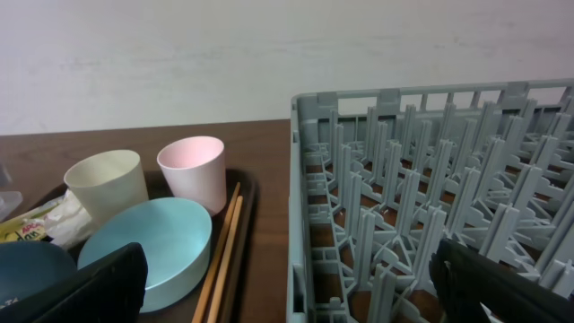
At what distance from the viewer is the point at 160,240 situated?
328 mm

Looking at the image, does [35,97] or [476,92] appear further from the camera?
[35,97]

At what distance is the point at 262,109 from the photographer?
2.029 feet

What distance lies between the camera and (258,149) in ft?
1.69

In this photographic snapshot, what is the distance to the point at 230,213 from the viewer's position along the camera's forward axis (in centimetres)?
35.4

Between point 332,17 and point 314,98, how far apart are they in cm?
18.3

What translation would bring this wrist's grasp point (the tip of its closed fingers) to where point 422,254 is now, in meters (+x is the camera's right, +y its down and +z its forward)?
(0.115, 0.043, 0.146)

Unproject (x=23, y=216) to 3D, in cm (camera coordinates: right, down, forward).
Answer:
(-31.8, 6.9, 35.2)

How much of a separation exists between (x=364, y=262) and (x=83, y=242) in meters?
0.32

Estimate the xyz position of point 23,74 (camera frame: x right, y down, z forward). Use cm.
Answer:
(-54.0, -17.7, 59.7)

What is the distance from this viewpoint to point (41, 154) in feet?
1.85

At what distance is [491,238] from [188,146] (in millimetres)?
332

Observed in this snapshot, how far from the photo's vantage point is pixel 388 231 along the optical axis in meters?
0.30

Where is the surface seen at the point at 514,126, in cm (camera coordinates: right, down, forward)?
(28.9, -4.3, 36.2)

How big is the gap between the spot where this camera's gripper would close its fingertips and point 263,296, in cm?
19.4

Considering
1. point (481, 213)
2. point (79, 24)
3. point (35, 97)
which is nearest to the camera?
point (481, 213)

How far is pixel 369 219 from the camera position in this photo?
218 mm

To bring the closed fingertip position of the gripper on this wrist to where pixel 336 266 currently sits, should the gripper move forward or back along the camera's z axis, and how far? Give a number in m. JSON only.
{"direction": "forward", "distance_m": 0.182}

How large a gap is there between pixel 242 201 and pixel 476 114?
0.36 metres

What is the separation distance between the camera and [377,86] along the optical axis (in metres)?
0.58

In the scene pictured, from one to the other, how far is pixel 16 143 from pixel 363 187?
724 mm

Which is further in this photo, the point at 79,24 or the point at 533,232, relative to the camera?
the point at 79,24

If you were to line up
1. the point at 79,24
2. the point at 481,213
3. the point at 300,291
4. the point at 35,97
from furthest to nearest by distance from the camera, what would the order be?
the point at 35,97
the point at 79,24
the point at 481,213
the point at 300,291

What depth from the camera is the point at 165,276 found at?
11.30 inches

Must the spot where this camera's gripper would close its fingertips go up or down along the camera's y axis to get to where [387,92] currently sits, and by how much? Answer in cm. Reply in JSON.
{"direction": "up", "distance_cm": 13.7}

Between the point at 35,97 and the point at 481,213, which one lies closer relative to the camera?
the point at 481,213

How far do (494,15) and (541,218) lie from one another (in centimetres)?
39.5
